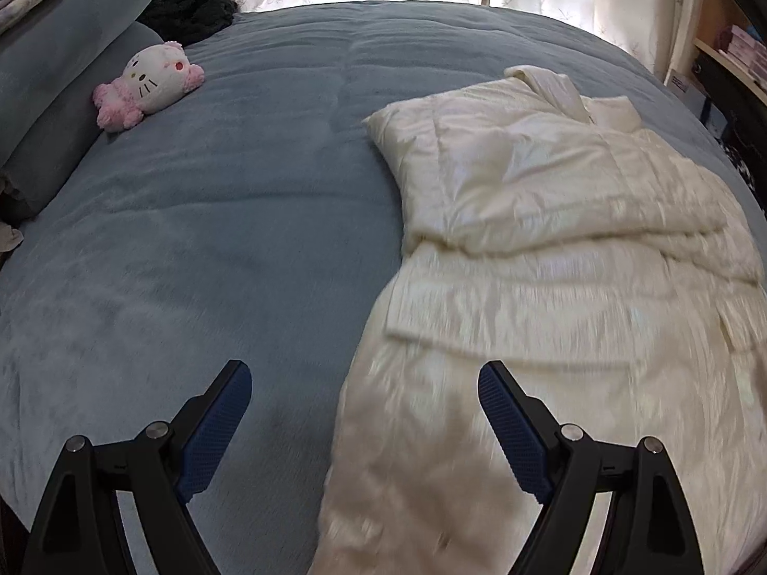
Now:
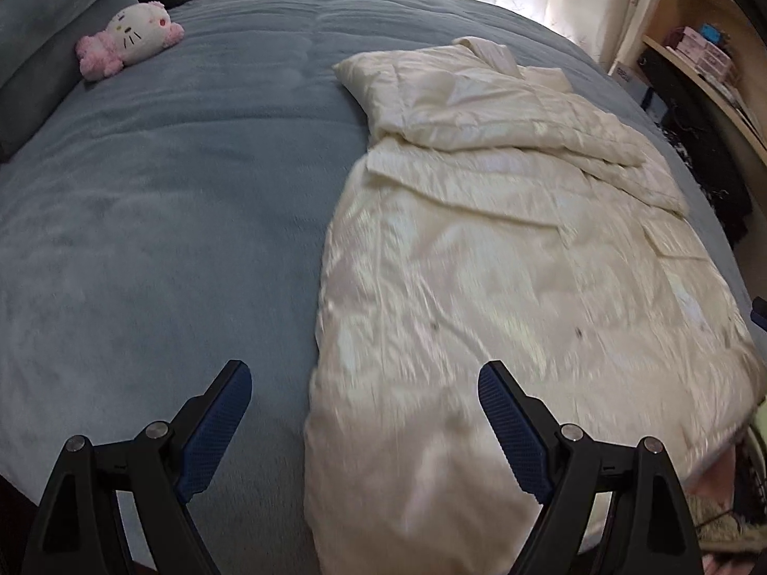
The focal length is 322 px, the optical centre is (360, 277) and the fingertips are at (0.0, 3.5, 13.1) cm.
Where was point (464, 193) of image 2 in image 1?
[518, 331]
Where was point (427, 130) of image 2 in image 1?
[477, 234]
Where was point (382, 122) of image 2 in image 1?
[417, 224]
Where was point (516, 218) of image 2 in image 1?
[579, 363]
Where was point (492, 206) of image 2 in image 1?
[551, 349]
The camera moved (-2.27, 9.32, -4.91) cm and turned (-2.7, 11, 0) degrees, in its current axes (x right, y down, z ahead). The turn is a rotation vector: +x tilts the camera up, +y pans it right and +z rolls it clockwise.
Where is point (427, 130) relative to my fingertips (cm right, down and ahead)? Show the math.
Match in image 1: (477, 234)
Lens distortion: too large to triangulate
Depth by eye ≈ 27.2 cm
Right of the camera ≈ 6.2 cm
Down from the camera ≈ -13.6 cm
From the fingertips = (right, down, depth) − fingertips = (6.2, -13.6, 27.2) − (0.0, 3.5, 13.1) = (6.2, -17.1, 14.1) cm
If I closed now, would that point be between the fingertips? no
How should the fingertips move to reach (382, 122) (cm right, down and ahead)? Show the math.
Match in image 1: (417, 224)
Lens distortion: too large to triangulate
Depth by eye ≈ 26.7 cm
Right of the camera ≈ 2.0 cm
Down from the camera ≈ -14.0 cm
From the fingertips = (right, down, depth) − fingertips = (2.0, -14.0, 26.7) − (0.0, 3.5, 13.1) = (2.0, -17.5, 13.6) cm
If I closed now, would that point be between the fingertips? no
